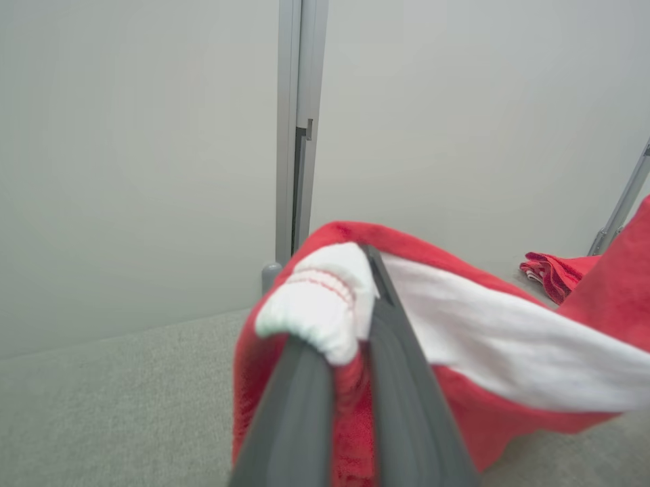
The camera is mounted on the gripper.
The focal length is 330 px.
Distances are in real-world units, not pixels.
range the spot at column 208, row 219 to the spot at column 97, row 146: 7 inches.
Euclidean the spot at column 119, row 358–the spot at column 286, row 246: 14 inches.
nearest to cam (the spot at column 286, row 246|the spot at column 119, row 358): The spot at column 119, row 358.
